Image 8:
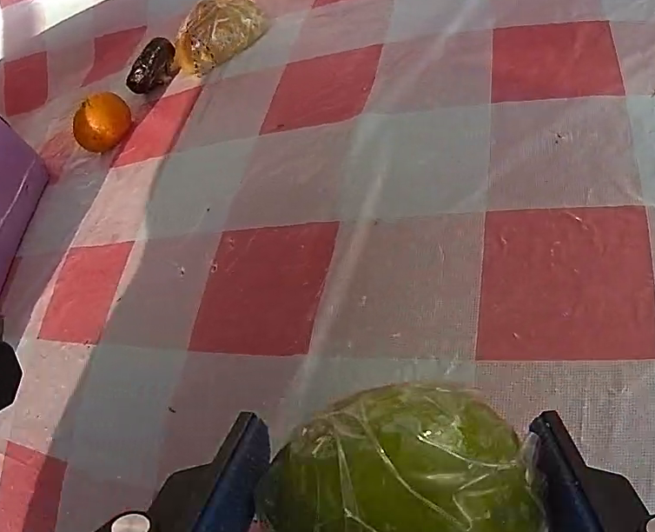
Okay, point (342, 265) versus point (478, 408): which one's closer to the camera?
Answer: point (478, 408)
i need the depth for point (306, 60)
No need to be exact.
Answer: 277mm
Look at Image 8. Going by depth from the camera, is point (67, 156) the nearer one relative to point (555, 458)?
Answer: no
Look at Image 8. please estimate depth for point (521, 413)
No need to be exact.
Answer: 143mm
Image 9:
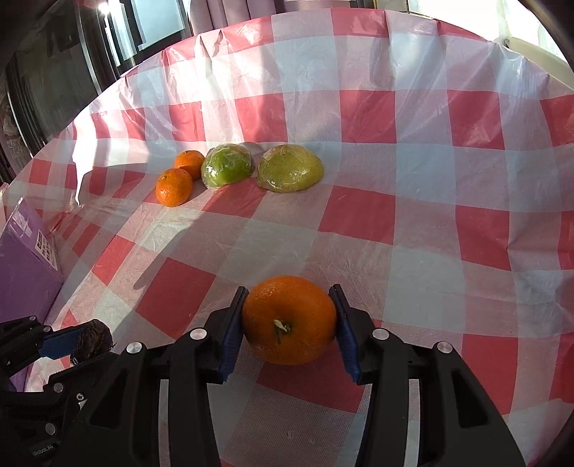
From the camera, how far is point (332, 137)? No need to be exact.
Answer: 204mm
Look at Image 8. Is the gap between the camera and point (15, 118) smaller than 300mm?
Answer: no
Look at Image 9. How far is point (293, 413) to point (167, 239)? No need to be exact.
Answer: 174mm
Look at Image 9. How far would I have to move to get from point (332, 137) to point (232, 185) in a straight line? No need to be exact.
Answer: 113mm
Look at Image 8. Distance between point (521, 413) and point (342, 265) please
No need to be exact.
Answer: 84mm
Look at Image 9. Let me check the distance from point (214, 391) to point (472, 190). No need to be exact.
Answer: 243mm
